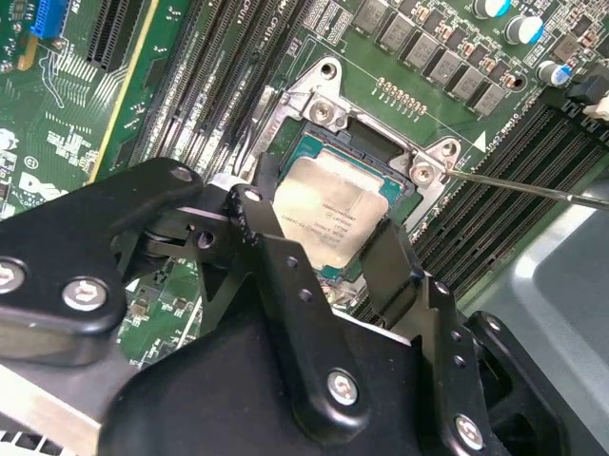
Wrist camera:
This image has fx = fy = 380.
[request] i need the depth for the open socket seen at (x=366, y=152)
[A] 89 millimetres
[B] 149 millimetres
[reply] B
[request] Camera distance of the cpu seen at (x=332, y=215)?
[A] 84 millimetres
[B] 154 millimetres
[C] 46 millimetres
[reply] B
[request] Please report the distance between the lens and point (x=606, y=158).
[A] 265 millimetres
[B] 150 millimetres
[reply] B
[request] Using depth, how far is the open socket seen at (x=366, y=152) from point (x=44, y=348)?
[A] 217 millimetres
[B] 69 millimetres
[C] 123 millimetres
[reply] C
[request] I want to know how far point (x=44, y=348) is from the camera.
[A] 32 millimetres
[B] 55 millimetres
[reply] B
[request] Measure how much further back point (x=214, y=110) is relative to point (x=483, y=324).
[A] 13 millimetres
[B] 26 millimetres
[reply] B
